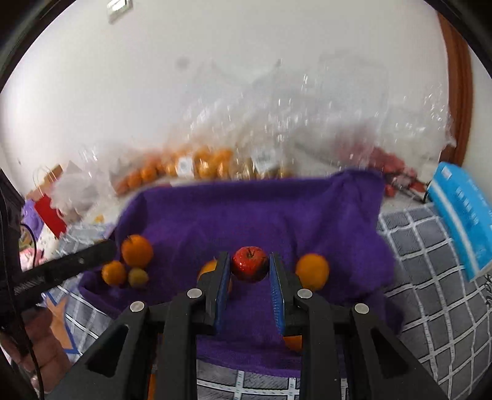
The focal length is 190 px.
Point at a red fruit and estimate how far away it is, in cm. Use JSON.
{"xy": [250, 266], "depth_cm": 10.9}
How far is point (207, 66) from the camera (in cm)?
22.8
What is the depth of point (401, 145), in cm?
24.3
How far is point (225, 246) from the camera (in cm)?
21.8
